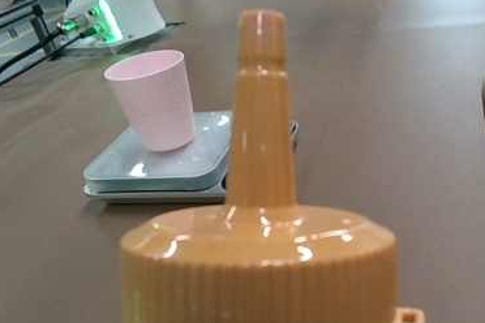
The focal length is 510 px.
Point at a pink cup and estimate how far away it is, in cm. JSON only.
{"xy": [150, 86], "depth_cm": 46.1}
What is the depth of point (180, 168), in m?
0.484
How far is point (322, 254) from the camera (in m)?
0.078
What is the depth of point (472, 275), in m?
0.365
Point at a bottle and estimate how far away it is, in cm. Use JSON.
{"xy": [264, 319], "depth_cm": 7.4}
